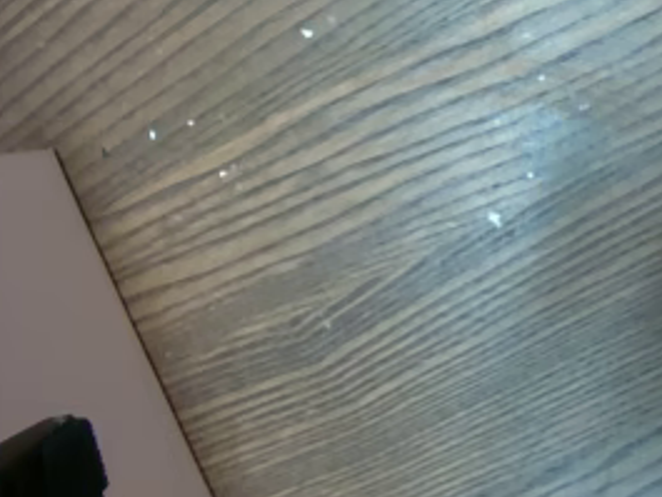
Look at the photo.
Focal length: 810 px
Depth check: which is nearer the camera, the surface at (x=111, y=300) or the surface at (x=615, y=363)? The surface at (x=615, y=363).
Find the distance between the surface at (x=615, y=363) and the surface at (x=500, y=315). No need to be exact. Approximately 4 cm.
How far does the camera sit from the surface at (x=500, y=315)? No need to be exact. Approximately 30 cm.
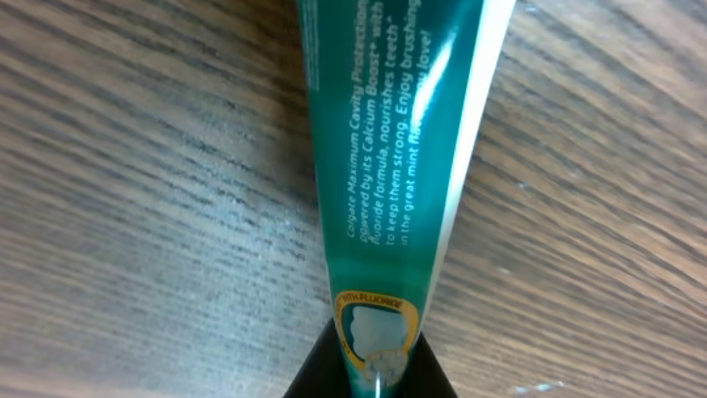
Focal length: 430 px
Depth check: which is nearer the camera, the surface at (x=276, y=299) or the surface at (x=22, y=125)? The surface at (x=22, y=125).
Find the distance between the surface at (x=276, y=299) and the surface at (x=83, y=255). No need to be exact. Approximately 4 cm.
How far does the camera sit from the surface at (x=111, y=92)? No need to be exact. Approximately 7 cm.
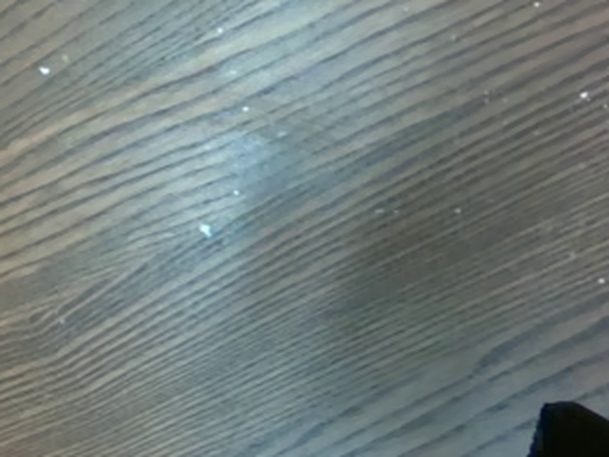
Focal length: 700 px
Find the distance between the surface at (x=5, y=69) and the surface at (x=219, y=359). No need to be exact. Approximately 16 cm.
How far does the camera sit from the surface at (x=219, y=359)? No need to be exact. Approximately 30 cm.
